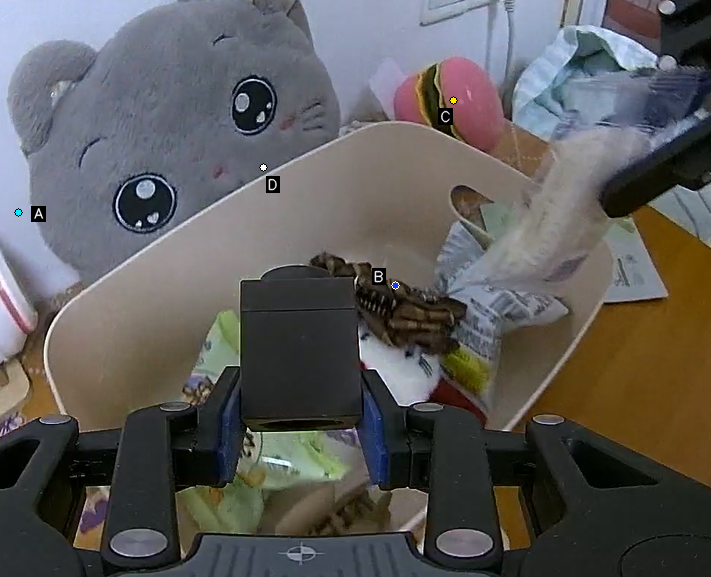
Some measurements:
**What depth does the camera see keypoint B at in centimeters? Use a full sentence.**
The image puts keypoint B at a depth of 34.7 cm.

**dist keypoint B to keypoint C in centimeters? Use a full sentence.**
The actual distance between keypoint B and keypoint C is close to 21.6 cm.

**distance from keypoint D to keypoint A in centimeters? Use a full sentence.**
The actual distance between keypoint D and keypoint A is close to 18.0 cm.

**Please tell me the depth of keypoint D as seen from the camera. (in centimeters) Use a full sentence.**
Keypoint D appears at a camera distance of 38.8 cm.

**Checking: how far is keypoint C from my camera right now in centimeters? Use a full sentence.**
Along the camera's viewing axis, keypoint C is 47.1 cm out.

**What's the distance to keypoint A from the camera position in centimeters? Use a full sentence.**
Along the camera's viewing axis, keypoint A is 32.8 cm out.

